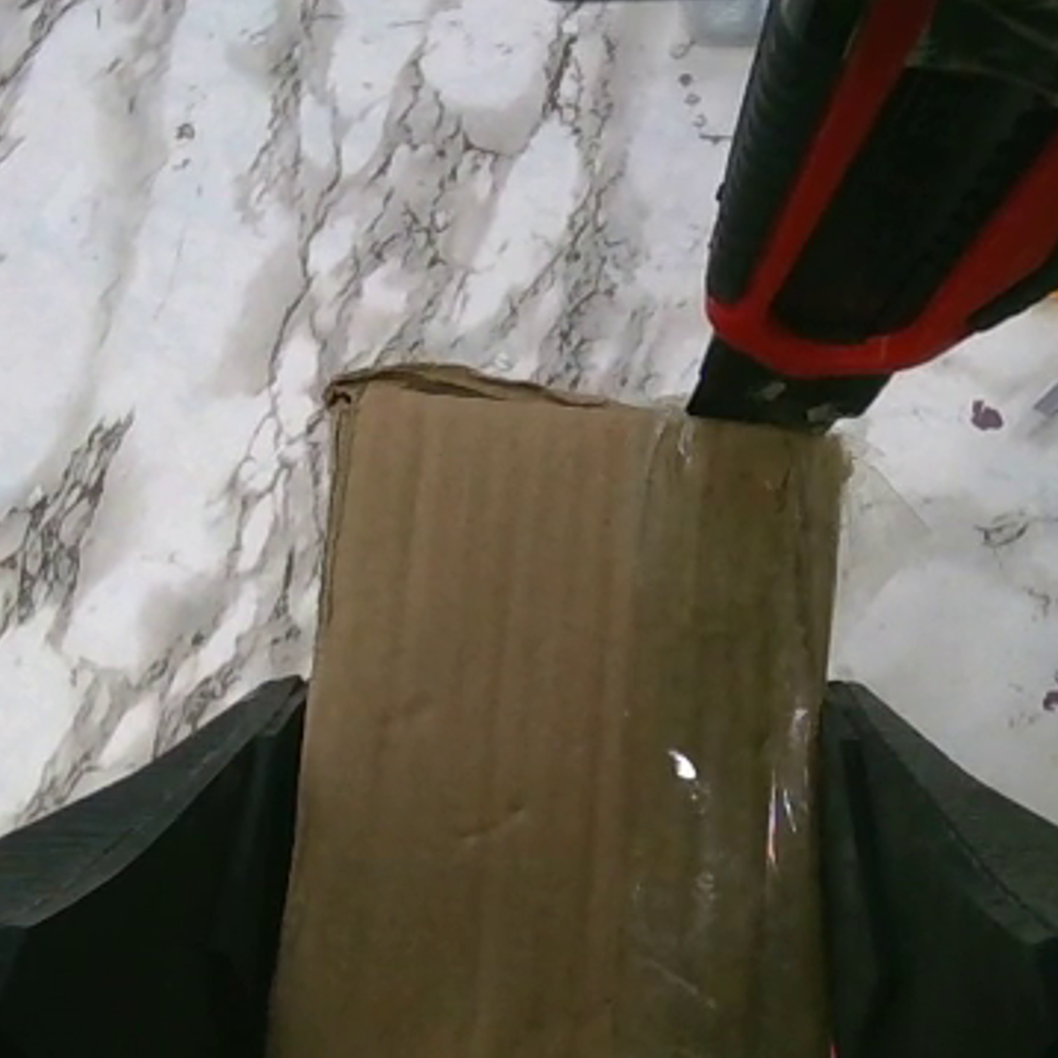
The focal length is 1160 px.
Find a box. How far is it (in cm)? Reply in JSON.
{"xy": [552, 1044], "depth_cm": 11.9}
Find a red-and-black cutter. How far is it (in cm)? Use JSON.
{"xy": [944, 151], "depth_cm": 10.5}
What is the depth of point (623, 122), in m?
0.363
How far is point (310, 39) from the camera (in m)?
0.390
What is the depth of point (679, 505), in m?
0.135
